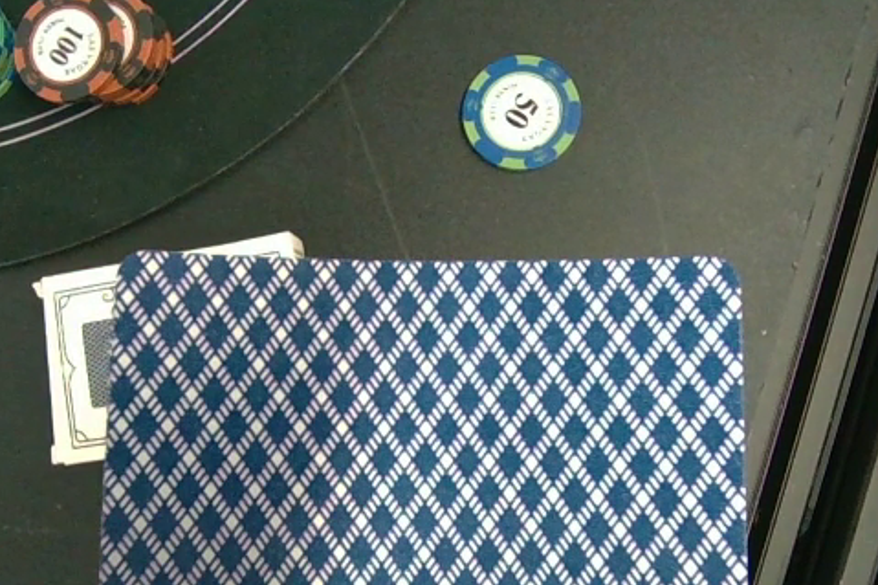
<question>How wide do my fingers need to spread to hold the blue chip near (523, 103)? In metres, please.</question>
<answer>Close to 0.040 m.</answer>
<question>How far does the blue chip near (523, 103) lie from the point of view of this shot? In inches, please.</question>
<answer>Its depth is about 9.7 in.</answer>
